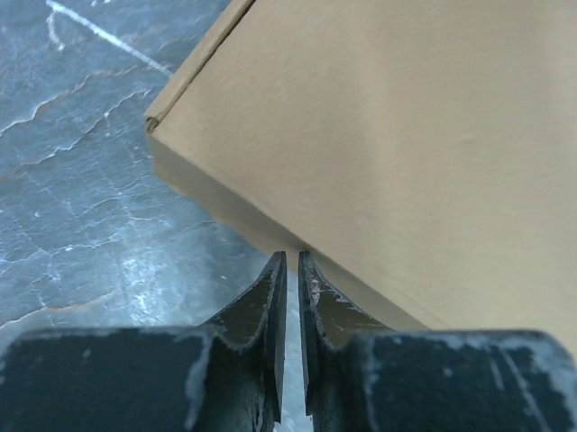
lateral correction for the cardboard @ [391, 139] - right
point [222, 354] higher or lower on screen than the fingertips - lower
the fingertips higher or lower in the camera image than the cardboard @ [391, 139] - lower
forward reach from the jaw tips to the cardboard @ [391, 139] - 45 mm
